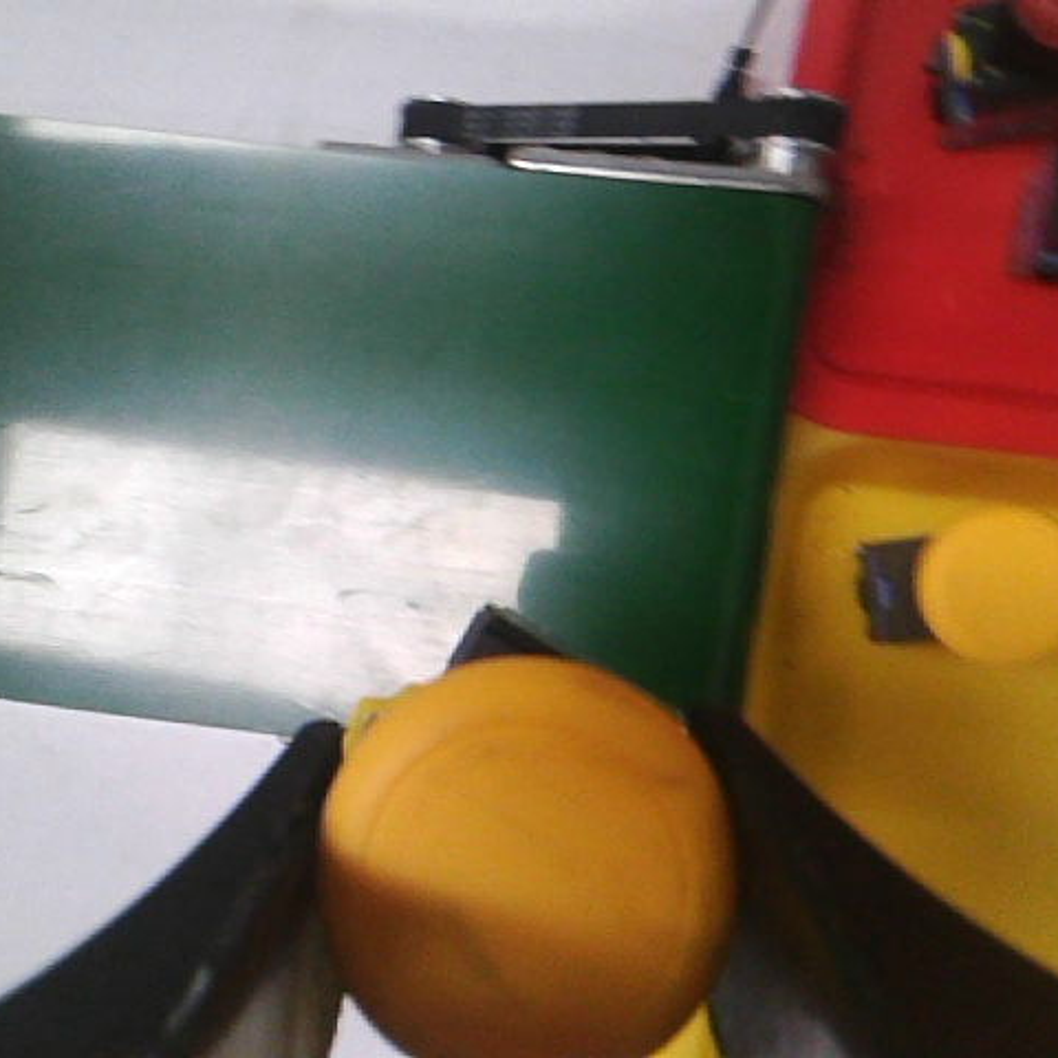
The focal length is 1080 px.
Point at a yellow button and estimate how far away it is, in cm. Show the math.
Pixel: (1006, 583)
Edge pixels: (1003, 508), (1003, 662)
Apparent span = 662 - 508 = 154 px
Real span ≈ 3.5 cm
Distance = focal length · real span / apparent span = 1080 · 3.5 / 154 = 24.5 cm
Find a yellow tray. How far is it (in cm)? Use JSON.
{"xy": [1050, 792], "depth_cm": 31.6}
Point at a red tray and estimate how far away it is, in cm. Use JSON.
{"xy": [926, 347], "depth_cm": 32.5}
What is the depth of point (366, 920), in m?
0.09
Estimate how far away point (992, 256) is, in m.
0.33
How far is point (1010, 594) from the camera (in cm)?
24.6
